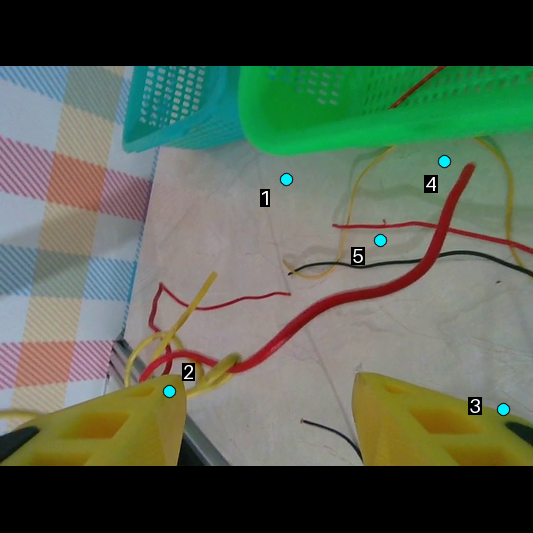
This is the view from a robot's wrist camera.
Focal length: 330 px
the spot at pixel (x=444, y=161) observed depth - 22 cm
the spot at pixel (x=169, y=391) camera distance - 8 cm
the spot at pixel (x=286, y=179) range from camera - 34 cm
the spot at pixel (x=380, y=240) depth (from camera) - 25 cm
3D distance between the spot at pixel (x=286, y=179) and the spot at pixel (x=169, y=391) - 29 cm
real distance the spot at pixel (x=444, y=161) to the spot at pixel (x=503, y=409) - 16 cm
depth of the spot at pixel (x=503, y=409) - 18 cm
